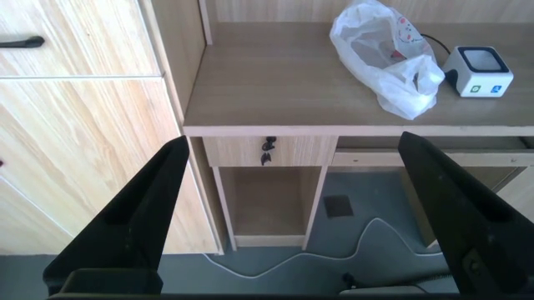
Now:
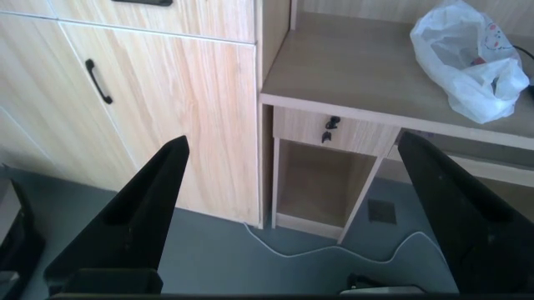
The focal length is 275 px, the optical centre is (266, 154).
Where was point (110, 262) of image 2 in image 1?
on the gripper
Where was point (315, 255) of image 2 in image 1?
[283, 268]
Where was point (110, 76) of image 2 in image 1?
out of view
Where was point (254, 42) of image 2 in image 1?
[160, 74]
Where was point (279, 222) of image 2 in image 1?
[240, 244]
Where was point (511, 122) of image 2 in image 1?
[435, 111]
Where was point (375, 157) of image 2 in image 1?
[320, 167]
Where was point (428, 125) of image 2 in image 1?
[363, 129]
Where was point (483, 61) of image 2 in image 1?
[401, 54]
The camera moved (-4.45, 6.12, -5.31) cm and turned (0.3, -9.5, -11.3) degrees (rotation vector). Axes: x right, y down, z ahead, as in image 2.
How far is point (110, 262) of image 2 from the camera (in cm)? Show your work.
Same point in image 1: it moves with the camera, so can't triangulate
Estimated depth ≈ 7.2 cm
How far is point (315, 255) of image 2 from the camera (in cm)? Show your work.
Same point in image 1: (283, 268)
Lens distortion: small
Without the rotation = (283, 268) rotated by (-0.3, 9.5, 11.3) degrees = (306, 277)
Disparity in y = 277 - 255 = 22 px
Pixels from centre = 277 - 154 = 123 px
Depth = (focal length · move down - pixels from centre · move ahead) / disparity = (275 · 6.12 - 123 · (-5.31)) / 22 = (1683 - (-653.13)) / 22 = 2336.13 / 22 = 106.2 cm
